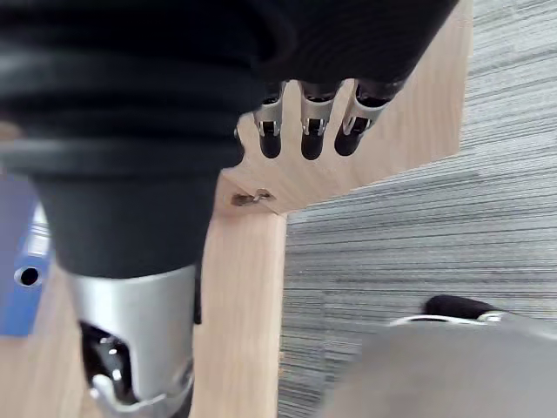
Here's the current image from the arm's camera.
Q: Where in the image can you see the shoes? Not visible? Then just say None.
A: None
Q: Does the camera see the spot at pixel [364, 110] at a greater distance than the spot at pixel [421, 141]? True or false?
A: false
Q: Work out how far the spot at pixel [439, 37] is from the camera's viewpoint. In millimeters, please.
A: 296 millimeters
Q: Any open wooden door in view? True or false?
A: true
